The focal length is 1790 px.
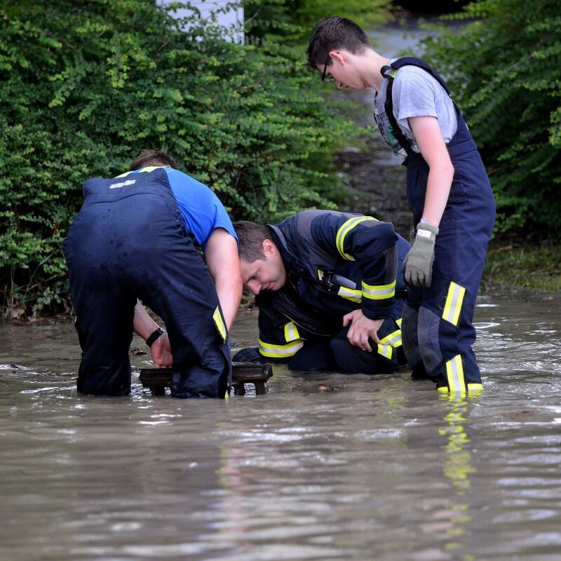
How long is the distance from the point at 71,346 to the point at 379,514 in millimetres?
7876

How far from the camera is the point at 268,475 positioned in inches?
223

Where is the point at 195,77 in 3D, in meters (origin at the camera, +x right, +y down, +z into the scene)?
(-0.79, -1.90, 16.69)

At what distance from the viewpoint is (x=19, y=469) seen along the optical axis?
600 cm

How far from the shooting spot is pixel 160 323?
1468cm

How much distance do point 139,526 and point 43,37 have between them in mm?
11357

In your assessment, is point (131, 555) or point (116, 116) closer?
point (131, 555)

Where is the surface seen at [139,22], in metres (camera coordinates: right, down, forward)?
(-1.37, -2.50, 17.36)

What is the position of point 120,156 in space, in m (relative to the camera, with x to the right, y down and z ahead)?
(-1.44, -1.11, 16.08)

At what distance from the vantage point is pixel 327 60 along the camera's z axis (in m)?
8.32

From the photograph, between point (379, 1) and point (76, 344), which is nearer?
point (76, 344)

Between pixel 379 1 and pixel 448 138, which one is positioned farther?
pixel 379 1

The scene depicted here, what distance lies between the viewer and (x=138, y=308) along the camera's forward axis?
969 cm

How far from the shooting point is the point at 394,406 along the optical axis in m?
7.82

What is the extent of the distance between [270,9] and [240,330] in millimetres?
8208

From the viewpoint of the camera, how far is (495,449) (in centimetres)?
612

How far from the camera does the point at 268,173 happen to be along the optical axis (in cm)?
1717

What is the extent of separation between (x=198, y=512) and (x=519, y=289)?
1202cm

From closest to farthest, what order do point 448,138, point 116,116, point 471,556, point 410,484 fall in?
point 471,556, point 410,484, point 448,138, point 116,116

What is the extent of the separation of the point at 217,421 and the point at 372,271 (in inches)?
90.2

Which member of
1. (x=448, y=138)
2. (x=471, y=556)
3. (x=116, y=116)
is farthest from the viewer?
(x=116, y=116)

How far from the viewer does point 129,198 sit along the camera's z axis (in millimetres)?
8320

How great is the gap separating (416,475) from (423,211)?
285cm
